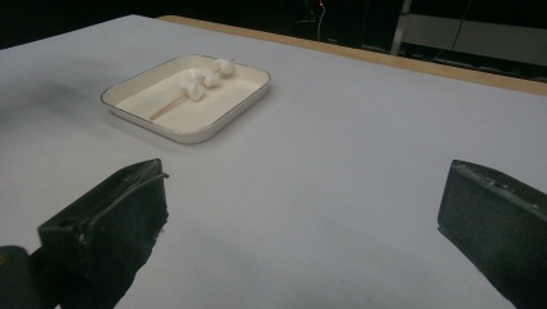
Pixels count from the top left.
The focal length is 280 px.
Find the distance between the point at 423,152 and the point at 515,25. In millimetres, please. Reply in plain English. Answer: It comes to 1559 mm.
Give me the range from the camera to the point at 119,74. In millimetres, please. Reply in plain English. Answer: Approximately 388 mm.
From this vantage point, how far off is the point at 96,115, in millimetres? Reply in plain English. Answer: Looks like 307 mm.
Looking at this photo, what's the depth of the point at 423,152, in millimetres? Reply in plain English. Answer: The camera is 250 mm from the point at 423,152.
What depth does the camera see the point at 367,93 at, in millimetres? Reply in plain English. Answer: Roughly 335 mm from the viewpoint.
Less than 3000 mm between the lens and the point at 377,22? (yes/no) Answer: yes
